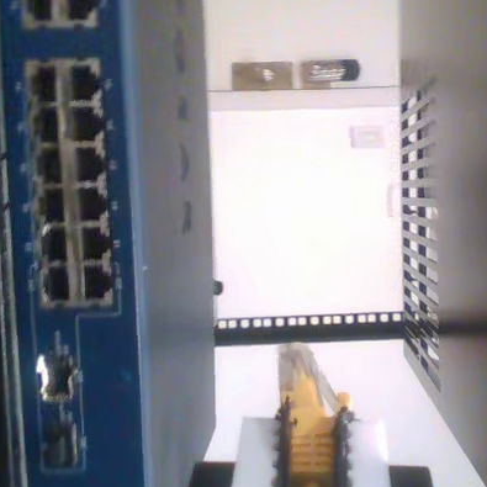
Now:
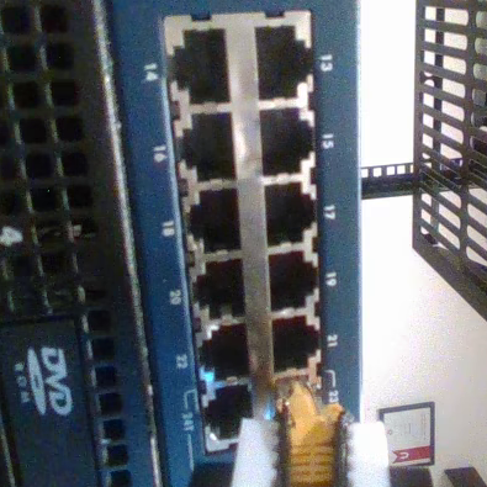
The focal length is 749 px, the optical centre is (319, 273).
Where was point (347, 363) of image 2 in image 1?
[127, 259]
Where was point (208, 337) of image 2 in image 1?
[44, 233]
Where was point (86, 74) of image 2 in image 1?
out of view
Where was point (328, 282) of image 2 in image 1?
[114, 207]
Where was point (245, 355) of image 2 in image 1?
[66, 248]
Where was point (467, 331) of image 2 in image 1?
out of view
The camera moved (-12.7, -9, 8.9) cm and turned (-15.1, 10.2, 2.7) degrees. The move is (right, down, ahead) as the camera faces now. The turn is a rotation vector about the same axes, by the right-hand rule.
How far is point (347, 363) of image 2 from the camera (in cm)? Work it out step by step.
Same point in image 1: (127, 259)
Lens distortion: small
Corrected for the turn = (127, 259) rotated by (15.1, -10.2, -2.7) degrees = (-41, 61)
Parallax in x = -41 − 347 = -388 px
Pixels from centre = -41 − 319 = -360 px
Depth = (focal length × move right − pixels from centre × move ahead) / parallax = (749 × (-12.7) − (-360) × 8.9) / (-388) = (-9512.3 − (-3204)) / (-388) = -6308.3 / (-388) = 16.3 cm
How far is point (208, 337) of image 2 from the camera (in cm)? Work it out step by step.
Same point in image 1: (44, 233)
Lens distortion: small
Corrected for the turn = (44, 233) rotated by (15.1, -10.2, -2.7) degrees = (-147, 32)
Parallax in x = -147 − 208 = -355 px
Pixels from centre = -147 − 319 = -466 px
Depth = (focal length × move right − pixels from centre × move ahead) / parallax = (749 × (-12.7) − (-466) × 8.9) / (-355) = (-9512.3 − (-4147.4)) / (-355) = -5364.9 / (-355) = 15.1 cm
